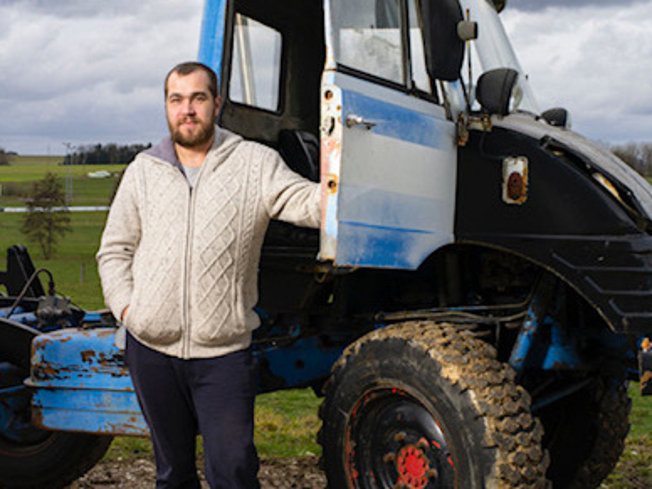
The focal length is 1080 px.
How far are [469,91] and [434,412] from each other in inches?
63.0

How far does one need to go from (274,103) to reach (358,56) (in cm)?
157

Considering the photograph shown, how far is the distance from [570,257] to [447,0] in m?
1.27

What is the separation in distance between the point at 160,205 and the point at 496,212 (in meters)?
1.72

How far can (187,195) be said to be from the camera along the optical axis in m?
4.06

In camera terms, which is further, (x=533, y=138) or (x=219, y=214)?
(x=533, y=138)

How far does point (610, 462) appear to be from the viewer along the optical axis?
6297 mm

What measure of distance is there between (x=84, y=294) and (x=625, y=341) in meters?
37.4

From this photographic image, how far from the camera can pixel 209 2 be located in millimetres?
5748

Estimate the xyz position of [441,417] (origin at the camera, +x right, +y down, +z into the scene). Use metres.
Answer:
(0.50, 0.75, 4.75)

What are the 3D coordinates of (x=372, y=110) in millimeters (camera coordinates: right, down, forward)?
(202, -591, 4780)

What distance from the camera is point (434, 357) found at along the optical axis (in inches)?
188

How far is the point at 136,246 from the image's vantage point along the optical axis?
4.24m

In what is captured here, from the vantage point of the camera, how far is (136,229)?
4208 millimetres

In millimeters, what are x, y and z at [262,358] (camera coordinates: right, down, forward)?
(-342, 619, 5854)

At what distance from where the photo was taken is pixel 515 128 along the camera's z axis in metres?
5.06

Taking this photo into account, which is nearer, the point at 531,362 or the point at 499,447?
the point at 499,447

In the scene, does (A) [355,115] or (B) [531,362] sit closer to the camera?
(A) [355,115]

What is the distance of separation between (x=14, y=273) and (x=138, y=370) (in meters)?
4.33

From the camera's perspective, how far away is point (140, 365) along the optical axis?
412 centimetres

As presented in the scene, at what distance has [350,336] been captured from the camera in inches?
230
